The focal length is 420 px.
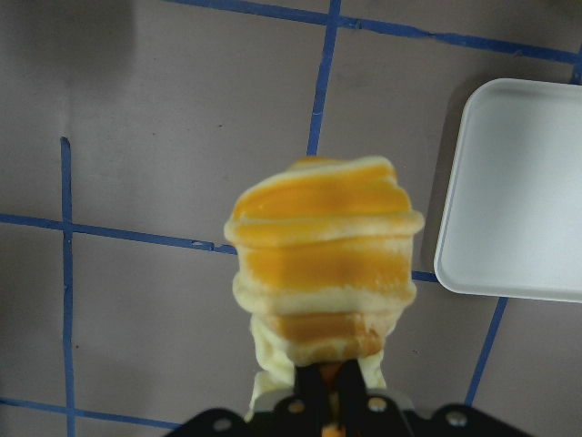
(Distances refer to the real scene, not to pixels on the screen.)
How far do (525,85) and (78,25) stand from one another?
420 millimetres

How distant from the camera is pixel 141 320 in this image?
0.48 metres

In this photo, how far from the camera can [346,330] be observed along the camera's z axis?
142mm

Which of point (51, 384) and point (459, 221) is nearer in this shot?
point (459, 221)

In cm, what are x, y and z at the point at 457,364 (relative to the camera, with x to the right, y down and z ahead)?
(19.3, 17.1, 49.4)

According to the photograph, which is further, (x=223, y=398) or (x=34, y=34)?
(x=223, y=398)

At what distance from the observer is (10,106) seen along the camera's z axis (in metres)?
0.41

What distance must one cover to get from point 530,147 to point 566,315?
20.1cm

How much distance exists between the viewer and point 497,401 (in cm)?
50.9

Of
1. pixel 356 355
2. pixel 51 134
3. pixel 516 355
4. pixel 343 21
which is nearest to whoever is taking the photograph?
pixel 356 355

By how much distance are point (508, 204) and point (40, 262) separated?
1.653 ft

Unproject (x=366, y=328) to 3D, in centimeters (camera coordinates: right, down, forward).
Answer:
(2.5, 3.7, 14.4)

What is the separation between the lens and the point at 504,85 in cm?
39.6

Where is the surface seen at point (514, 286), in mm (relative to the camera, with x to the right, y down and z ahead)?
(241, 74, 460)

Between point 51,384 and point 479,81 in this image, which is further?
point 51,384

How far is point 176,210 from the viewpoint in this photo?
0.44 metres

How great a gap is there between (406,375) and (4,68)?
0.54 metres

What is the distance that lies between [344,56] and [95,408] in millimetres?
501

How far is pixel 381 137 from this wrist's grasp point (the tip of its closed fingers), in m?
0.30

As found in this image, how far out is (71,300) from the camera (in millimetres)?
478

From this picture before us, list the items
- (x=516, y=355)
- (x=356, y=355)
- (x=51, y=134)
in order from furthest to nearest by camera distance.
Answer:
(x=516, y=355)
(x=51, y=134)
(x=356, y=355)

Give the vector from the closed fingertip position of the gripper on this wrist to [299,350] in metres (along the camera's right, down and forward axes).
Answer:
(-0.010, -0.014, -0.020)

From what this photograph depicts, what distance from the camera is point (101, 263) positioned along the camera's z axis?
0.46 meters

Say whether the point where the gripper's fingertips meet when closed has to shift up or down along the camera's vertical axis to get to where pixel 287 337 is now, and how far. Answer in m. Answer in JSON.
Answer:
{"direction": "up", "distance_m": 0.018}

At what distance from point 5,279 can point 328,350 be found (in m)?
0.47

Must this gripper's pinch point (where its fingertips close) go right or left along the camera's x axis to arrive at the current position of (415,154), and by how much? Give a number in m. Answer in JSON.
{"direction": "right", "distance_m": 0.110}

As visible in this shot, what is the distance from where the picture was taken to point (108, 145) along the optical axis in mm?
424
